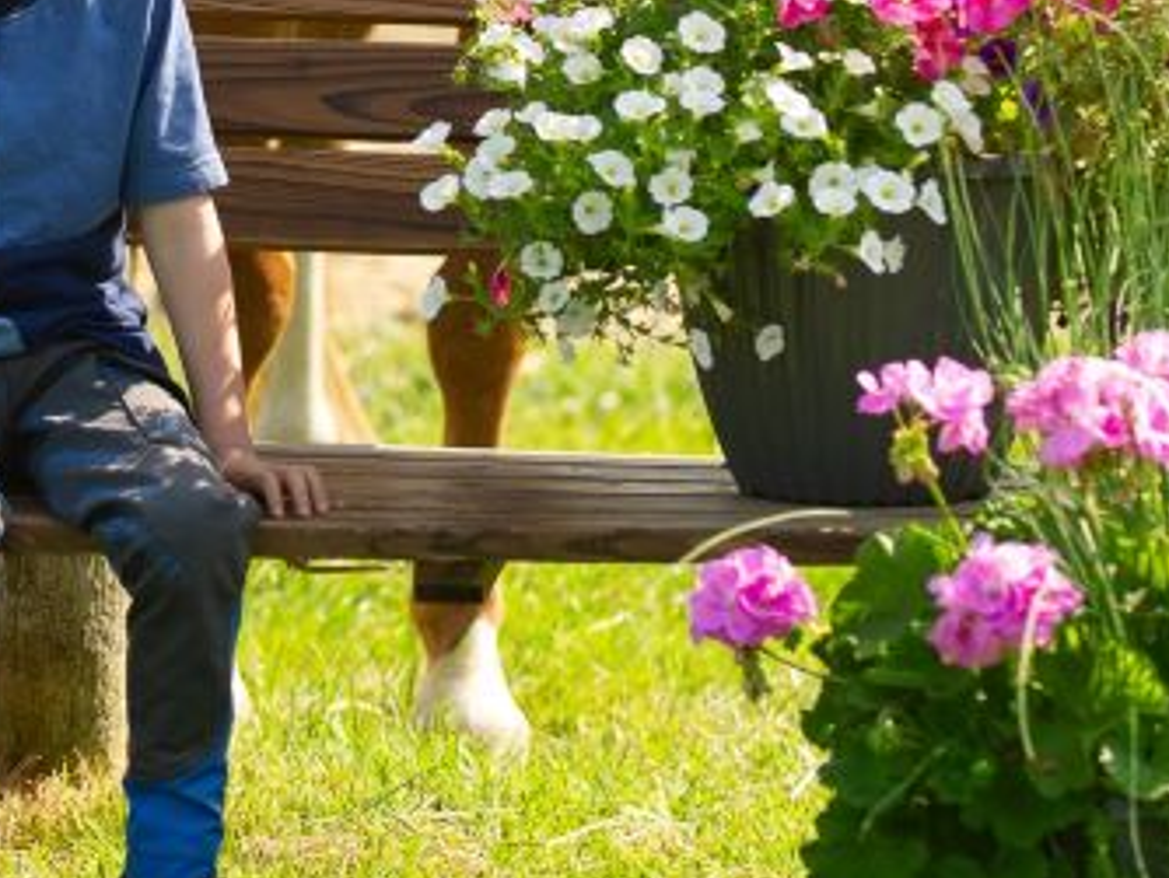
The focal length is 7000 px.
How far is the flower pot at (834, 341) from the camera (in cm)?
597.3
